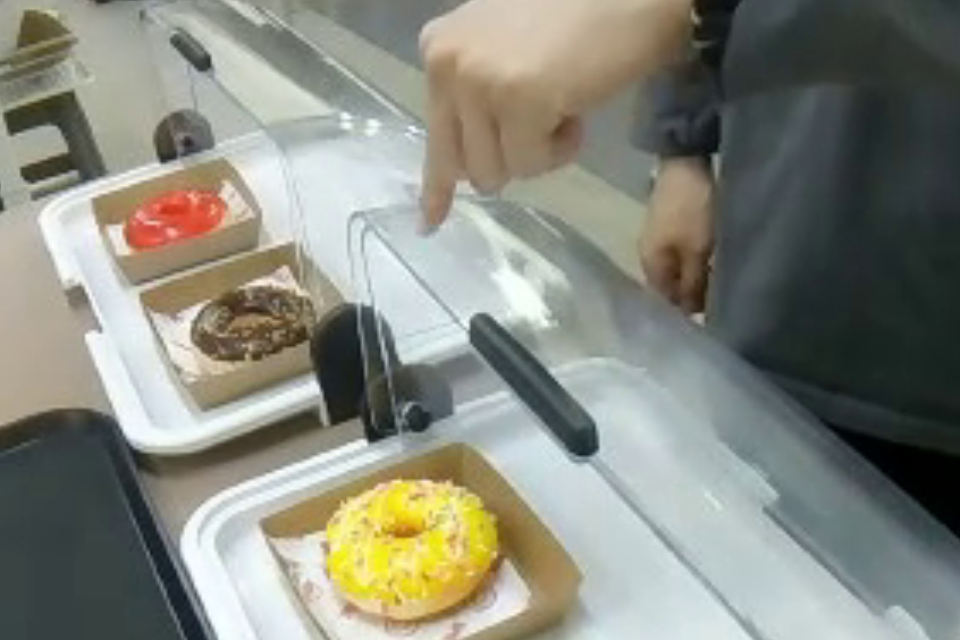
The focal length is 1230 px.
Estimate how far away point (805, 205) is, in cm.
72.3
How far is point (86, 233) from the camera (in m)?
1.040
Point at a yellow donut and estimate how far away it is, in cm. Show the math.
Position in the image: (417, 546)
Edge pixels: (328, 549), (498, 549)
Span in the image = 498 - 328 = 170 px
Physical span ~ 8.9 cm
Depth = focal length * physical span / span in the image = 1230 * 8.9 / 170 = 64.4 cm
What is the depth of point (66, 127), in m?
2.832
